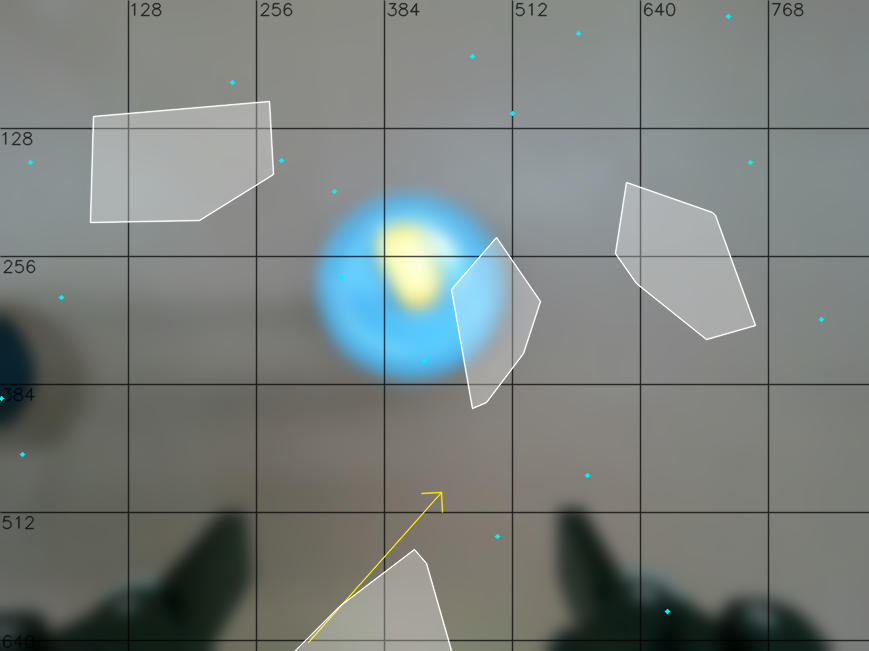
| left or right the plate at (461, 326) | Right |
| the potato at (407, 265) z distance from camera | 52.3cm |
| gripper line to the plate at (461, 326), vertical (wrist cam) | 1.3cm up |
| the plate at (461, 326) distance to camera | 57.8cm |
